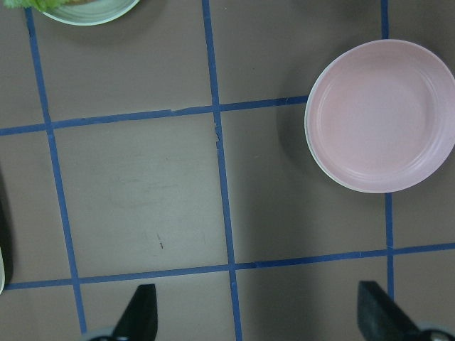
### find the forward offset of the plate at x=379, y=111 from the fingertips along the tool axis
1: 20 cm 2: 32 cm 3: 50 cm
2

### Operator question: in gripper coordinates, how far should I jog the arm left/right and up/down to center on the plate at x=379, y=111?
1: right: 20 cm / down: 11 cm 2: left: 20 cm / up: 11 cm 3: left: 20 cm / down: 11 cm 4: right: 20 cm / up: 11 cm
4

